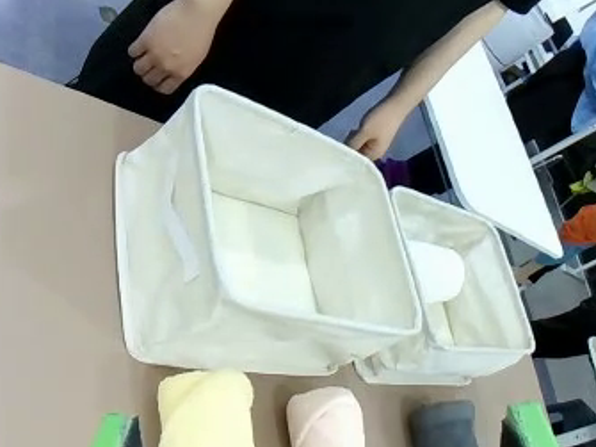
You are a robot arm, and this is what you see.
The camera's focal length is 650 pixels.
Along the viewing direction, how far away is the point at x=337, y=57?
around 806 millimeters
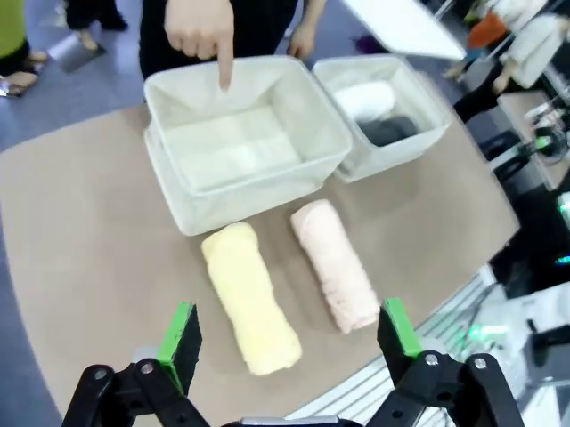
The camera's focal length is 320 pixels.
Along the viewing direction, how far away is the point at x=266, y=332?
around 405 millimeters
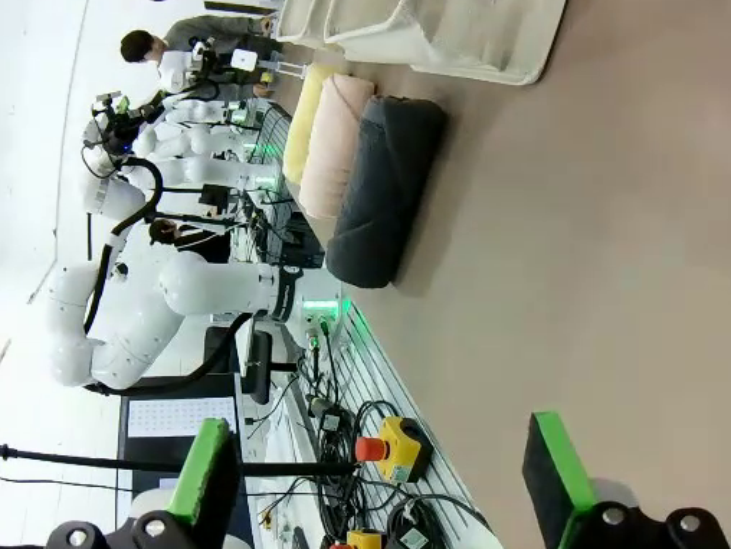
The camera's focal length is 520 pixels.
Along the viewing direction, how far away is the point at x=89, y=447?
around 2996 millimeters
